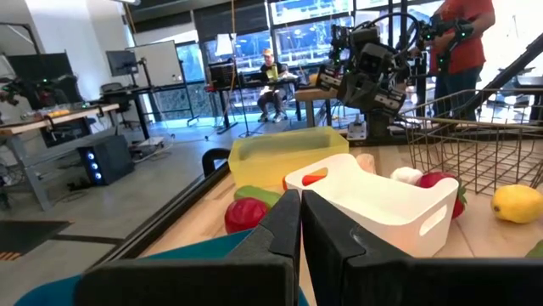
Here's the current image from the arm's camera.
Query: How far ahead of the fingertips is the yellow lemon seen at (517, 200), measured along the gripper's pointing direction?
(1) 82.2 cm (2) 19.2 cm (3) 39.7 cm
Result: (2) 19.2 cm
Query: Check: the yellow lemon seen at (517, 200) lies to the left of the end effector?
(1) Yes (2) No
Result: (2) No
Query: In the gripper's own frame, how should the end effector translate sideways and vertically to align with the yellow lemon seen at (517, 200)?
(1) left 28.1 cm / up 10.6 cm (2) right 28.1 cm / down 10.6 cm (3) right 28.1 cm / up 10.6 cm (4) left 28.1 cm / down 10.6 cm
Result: (2) right 28.1 cm / down 10.6 cm
